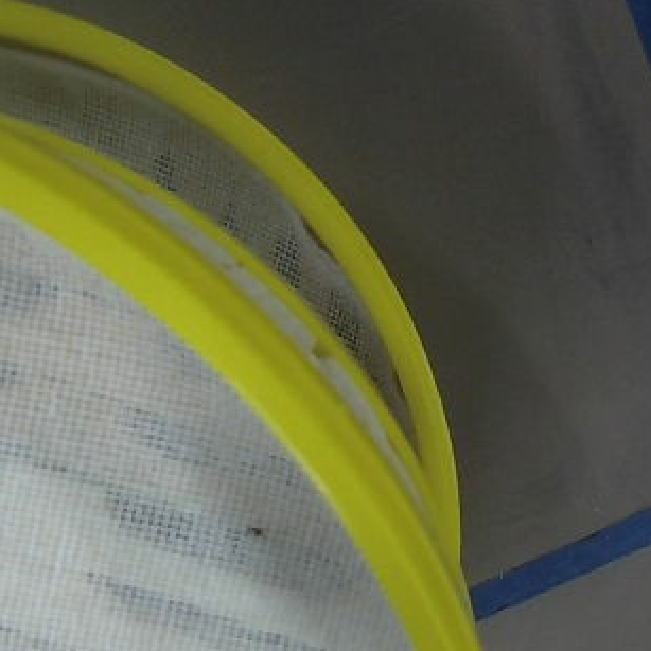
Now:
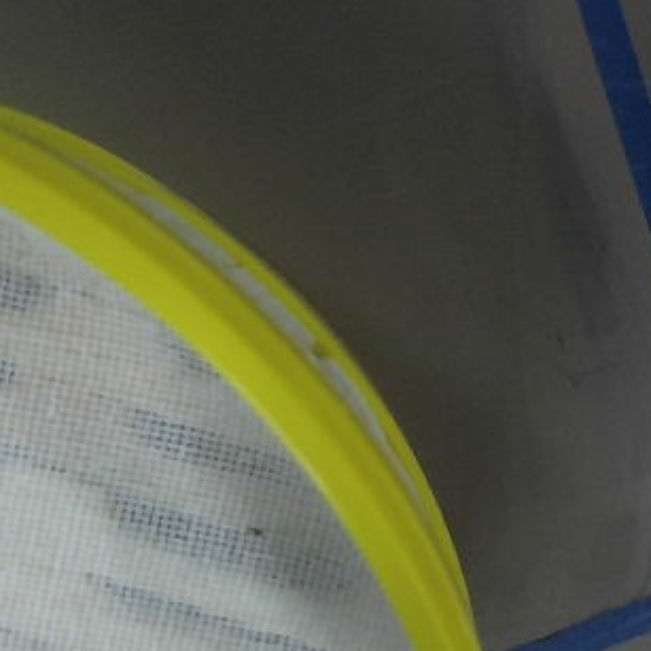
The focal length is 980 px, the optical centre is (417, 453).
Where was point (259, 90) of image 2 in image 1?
[281, 4]
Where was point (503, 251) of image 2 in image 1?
[528, 154]
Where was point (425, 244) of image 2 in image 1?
[451, 151]
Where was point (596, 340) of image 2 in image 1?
[624, 239]
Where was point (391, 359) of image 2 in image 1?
[423, 267]
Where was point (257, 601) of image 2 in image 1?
moved
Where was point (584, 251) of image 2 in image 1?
[608, 150]
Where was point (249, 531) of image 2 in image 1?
moved
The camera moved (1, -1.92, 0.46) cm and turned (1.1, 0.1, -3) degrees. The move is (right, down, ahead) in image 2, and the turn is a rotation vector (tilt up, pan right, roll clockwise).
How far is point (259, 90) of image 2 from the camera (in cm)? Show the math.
In image 1: (281, 4)
Lens distortion: small
Without the rotation = (281, 4) rotated by (-1.1, -0.1, 3) degrees = (303, 20)
Shift in y = 20 - 90 = -70 px
Pixels from centre = 20 - 453 = -433 px
Depth = (focal length * move down - pixels from centre * move ahead) / shift = (980 * (-1.92) - (-433) * 0.46) / (-70) = (-1881.6 - (-199.18)) / (-70) = -1682.42 / (-70) = 24.0 cm
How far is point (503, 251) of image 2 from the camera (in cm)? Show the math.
In image 1: (528, 154)
Lens distortion: small
Without the rotation = (528, 154) rotated by (-1.1, -0.1, 3) degrees = (541, 181)
Shift in y = 181 - 251 = -70 px
Pixels from centre = 181 - 453 = -272 px
Depth = (focal length * move down - pixels from centre * move ahead) / shift = (980 * (-1.92) - (-272) * 0.46) / (-70) = (-1881.6 - (-125.12)) / (-70) = -1756.48 / (-70) = 25.1 cm
